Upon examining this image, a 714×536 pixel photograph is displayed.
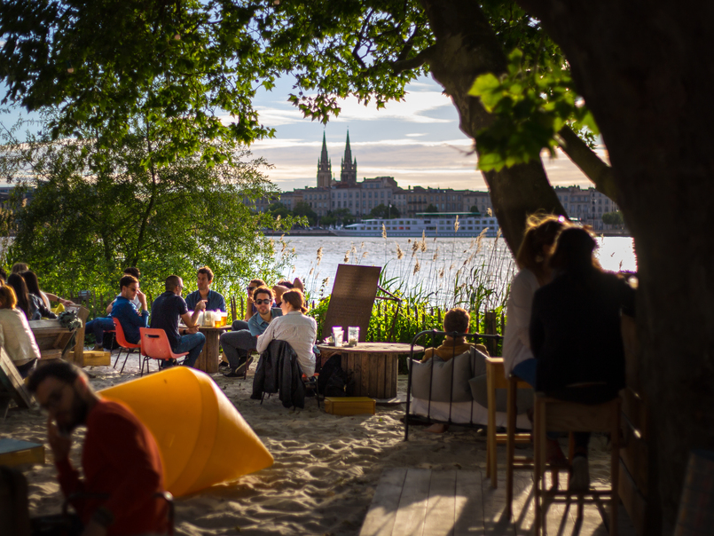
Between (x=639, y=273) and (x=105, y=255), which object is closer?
(x=639, y=273)

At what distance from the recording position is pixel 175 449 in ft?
13.6

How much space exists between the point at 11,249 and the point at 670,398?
12353 millimetres

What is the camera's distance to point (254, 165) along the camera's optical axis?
13.3 m

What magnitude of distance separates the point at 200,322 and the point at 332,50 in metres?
3.99

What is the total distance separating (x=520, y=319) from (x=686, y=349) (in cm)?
119

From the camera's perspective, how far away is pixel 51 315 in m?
8.33

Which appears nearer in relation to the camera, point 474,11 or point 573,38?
point 573,38

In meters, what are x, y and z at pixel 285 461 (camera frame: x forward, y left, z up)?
(5.25, 0.53, -1.43)

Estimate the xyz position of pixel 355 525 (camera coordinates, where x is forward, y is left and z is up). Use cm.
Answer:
(397, 1, -143)

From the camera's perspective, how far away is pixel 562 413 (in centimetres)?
343

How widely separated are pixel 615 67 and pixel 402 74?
7.71 meters

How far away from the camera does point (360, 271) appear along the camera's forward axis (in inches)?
342

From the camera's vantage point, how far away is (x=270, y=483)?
4763mm

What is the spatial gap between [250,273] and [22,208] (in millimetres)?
4152

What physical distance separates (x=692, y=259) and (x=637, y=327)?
496mm

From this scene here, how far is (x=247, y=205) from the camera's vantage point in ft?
44.3

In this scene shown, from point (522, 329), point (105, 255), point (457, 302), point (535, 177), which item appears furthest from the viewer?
point (105, 255)

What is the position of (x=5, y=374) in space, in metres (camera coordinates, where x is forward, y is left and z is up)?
(6.17, 3.06, -0.93)

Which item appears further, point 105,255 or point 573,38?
point 105,255

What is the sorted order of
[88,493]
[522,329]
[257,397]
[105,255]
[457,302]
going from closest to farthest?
[88,493]
[522,329]
[257,397]
[457,302]
[105,255]

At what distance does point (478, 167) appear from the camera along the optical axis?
2583mm

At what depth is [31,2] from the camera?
7.06m
